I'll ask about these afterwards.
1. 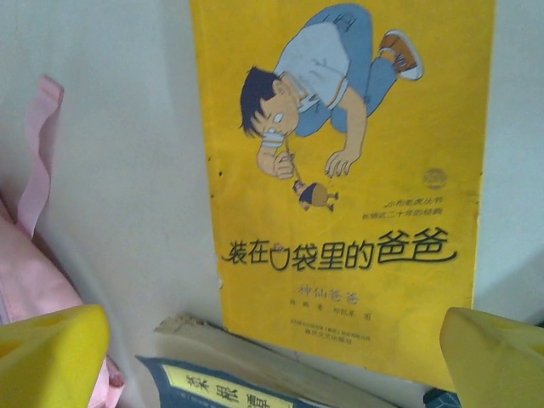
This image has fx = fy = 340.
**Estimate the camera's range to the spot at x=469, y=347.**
around 8.2 centimeters

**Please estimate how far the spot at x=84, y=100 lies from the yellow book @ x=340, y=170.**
around 20.6 centimeters

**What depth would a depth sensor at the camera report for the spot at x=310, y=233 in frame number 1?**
around 17.9 centimeters

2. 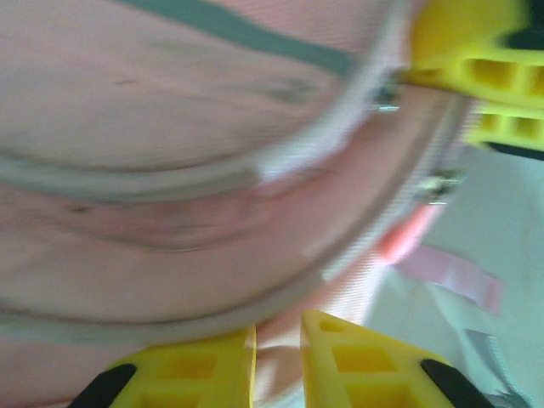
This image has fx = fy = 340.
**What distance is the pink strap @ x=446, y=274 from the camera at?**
around 23.7 centimeters

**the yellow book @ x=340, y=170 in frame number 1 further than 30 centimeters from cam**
no

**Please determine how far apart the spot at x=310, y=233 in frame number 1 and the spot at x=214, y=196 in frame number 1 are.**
around 6.4 centimeters

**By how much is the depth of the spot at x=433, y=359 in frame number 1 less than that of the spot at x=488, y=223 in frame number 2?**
9.6 centimeters

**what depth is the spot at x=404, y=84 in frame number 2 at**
around 9.5 centimeters

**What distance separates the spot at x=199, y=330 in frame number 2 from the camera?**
around 7.4 centimeters

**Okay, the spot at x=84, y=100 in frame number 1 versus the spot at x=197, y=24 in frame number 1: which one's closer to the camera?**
the spot at x=197, y=24 in frame number 1

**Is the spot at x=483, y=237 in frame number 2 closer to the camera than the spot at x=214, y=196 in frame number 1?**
no

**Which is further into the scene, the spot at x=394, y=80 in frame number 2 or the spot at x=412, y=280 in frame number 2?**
the spot at x=412, y=280 in frame number 2

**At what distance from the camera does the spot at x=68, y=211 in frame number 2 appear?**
around 8.6 centimeters

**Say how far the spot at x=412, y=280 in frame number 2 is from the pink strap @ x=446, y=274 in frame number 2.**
around 3.0 centimeters

